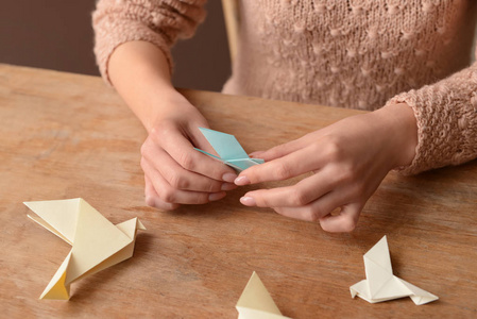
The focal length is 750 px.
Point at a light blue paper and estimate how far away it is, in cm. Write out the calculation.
Location: (228, 150)
Opposite edges: (199, 129), (253, 165)
Size in the image = sqrt((253 - 199)^2 + (165 - 129)^2) = 65 px
Real size ≈ 5.9 cm
Distance from the camera = focal length * real size / size in the image = 750 * 5.9 / 65 = 68.1 cm
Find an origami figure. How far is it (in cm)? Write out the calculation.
Location: (83, 240)
Opposite edges: (29, 216), (131, 255)
Size in the image = sqrt((131 - 29)^2 + (255 - 216)^2) = 109 px
Real size ≈ 9.6 cm
Distance from the camera = focal length * real size / size in the image = 750 * 9.6 / 109 = 66.1 cm
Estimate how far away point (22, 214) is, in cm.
70.6
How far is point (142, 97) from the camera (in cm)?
80.2
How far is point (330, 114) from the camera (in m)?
0.80
